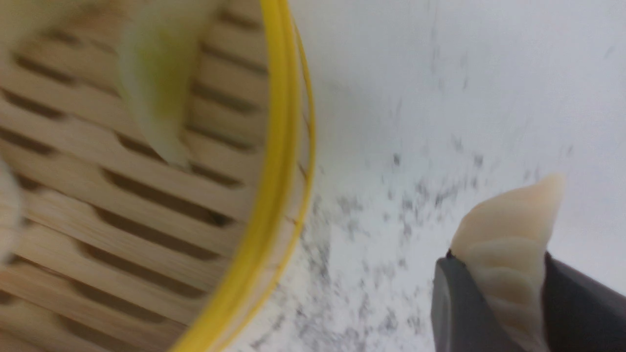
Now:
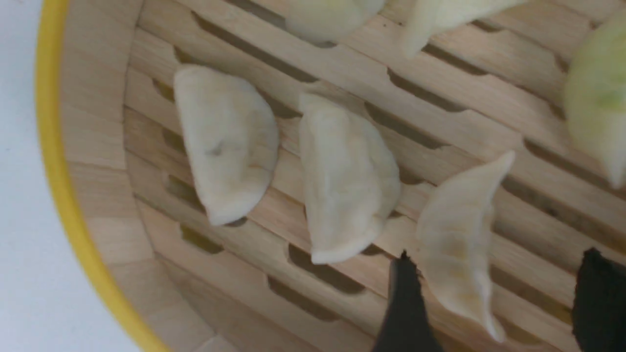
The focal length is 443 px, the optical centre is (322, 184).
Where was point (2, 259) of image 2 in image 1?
out of view
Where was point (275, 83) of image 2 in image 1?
out of view
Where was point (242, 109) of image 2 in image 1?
out of view
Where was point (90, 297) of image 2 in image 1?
out of view
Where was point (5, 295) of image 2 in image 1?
out of view
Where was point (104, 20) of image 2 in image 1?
out of view
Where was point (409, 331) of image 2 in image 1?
on the gripper
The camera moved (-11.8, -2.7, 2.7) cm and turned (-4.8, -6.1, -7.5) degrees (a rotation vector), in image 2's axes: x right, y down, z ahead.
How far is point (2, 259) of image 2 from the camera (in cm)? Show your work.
Same point in image 1: out of view, so can't triangulate
Depth by eye ≈ 22.0 cm
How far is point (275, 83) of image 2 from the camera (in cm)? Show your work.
Same point in image 1: out of view, so can't triangulate
Depth by eye ≈ 16.4 cm
